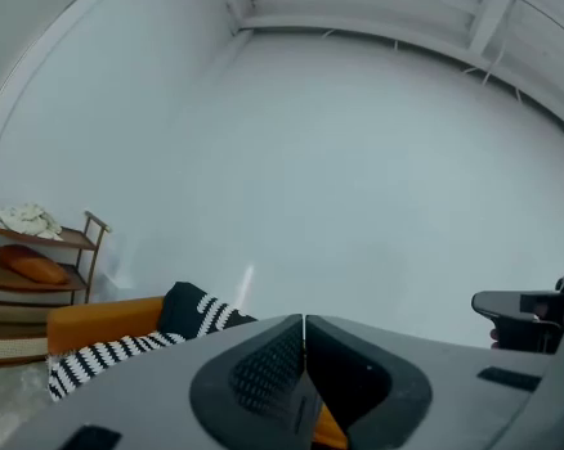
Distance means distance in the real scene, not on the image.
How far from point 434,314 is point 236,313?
3.141 ft

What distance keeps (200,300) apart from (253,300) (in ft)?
0.91

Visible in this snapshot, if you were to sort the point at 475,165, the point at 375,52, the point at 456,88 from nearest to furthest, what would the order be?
the point at 475,165, the point at 456,88, the point at 375,52

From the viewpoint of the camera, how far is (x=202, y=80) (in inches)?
53.98

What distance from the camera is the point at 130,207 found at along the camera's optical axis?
48.82 inches

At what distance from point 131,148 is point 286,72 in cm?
118.6

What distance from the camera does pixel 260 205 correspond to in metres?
1.02

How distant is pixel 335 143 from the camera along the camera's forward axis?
1000mm

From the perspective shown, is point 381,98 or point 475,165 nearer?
point 475,165

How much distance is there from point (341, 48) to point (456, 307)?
6.297ft

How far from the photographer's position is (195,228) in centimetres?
108.9

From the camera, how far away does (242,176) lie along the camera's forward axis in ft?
3.56

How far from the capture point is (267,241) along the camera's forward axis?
3.210 ft

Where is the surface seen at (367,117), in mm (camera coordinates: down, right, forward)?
(-641, 494, 989)

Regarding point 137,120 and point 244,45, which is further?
point 244,45

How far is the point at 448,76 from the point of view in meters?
0.91

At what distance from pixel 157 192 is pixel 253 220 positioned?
747 millimetres

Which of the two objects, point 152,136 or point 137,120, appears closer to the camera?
point 137,120

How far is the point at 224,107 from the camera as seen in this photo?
1.25 meters

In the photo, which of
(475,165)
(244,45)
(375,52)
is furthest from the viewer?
(244,45)

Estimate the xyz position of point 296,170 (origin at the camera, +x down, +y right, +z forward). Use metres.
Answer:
(-0.295, 0.076, 1.018)

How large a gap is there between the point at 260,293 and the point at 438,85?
1.77 m

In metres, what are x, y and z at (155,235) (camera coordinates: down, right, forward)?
(0.071, -0.809, 1.149)
